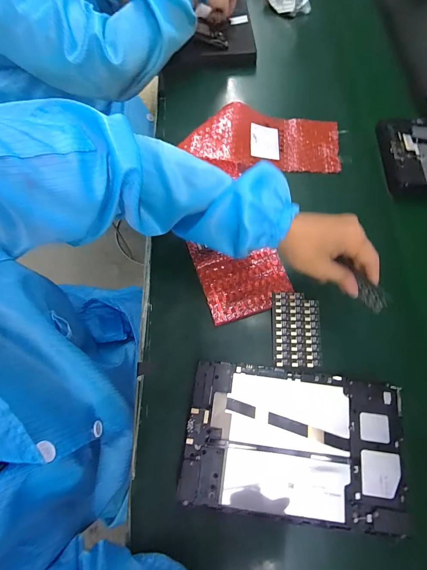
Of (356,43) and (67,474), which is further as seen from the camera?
(356,43)

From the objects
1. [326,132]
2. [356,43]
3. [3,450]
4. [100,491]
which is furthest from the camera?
[356,43]

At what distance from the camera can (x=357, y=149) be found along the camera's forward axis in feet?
1.494

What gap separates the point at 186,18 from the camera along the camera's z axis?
1.510 ft

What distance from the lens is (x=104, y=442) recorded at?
0.389m

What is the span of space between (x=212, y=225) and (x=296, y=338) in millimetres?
185

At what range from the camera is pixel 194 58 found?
21.00 inches

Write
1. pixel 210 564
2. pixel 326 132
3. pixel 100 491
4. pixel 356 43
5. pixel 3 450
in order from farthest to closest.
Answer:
pixel 356 43 > pixel 326 132 > pixel 100 491 > pixel 210 564 > pixel 3 450

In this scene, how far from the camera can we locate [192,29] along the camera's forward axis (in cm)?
47.7

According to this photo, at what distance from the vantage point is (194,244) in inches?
15.98

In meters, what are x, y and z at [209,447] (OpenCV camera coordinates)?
(-0.003, 0.178, 0.285)

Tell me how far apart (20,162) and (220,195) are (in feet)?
0.539

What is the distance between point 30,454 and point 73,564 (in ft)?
0.542

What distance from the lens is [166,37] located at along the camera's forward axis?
47.0 centimetres

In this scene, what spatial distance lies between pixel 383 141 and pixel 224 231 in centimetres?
36.6

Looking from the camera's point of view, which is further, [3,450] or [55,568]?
[55,568]

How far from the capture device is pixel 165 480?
279mm

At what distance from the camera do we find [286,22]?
0.630 metres

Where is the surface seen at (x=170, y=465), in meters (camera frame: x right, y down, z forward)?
(-0.046, 0.196, 0.285)

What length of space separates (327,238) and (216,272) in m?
0.165

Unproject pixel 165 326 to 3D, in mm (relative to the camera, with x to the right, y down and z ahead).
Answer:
(-65, 59, 370)

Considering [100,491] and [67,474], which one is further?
[100,491]

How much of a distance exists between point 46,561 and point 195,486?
15.5 centimetres
